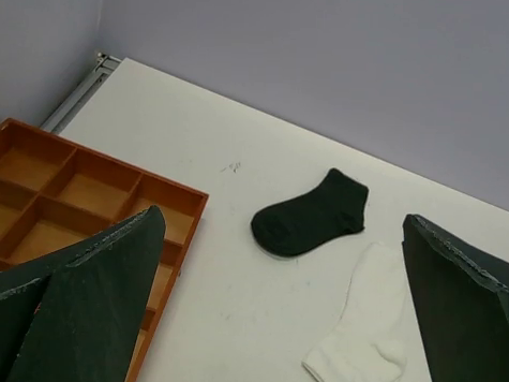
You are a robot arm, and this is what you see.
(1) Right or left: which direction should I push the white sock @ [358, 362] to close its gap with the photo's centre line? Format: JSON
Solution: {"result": "left"}
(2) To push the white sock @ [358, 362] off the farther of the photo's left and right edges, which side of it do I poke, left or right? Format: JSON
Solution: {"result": "right"}
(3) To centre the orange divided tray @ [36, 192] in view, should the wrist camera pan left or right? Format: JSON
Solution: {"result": "left"}
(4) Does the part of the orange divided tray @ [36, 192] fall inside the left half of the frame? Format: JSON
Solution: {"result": "yes"}
